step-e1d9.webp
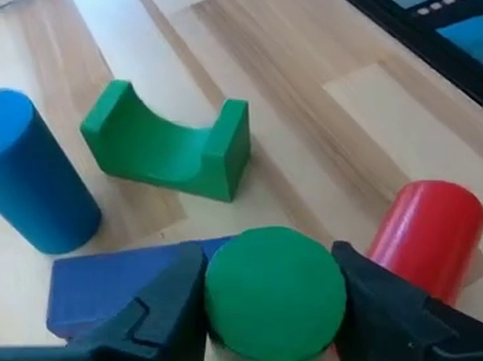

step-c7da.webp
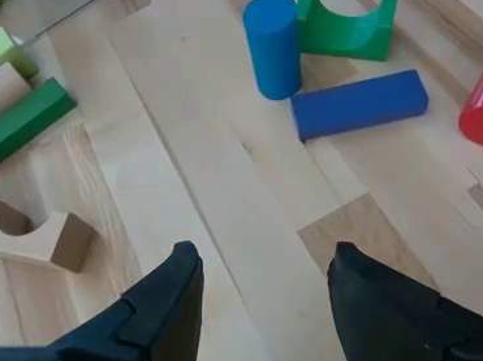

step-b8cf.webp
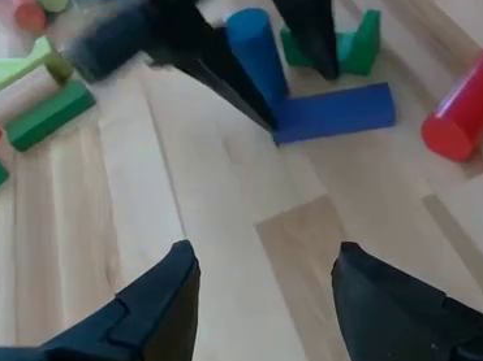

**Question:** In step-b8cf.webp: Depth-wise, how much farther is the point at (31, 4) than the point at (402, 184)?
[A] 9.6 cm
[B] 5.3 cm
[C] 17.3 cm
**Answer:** C

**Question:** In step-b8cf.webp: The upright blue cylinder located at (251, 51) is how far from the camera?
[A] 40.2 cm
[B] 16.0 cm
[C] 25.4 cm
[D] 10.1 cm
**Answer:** C

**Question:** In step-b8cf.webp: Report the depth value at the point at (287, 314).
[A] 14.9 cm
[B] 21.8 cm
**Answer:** B

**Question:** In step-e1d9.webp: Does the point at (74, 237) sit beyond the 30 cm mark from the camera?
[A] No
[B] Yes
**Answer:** A

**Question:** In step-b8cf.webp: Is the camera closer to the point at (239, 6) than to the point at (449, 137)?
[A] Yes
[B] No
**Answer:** B

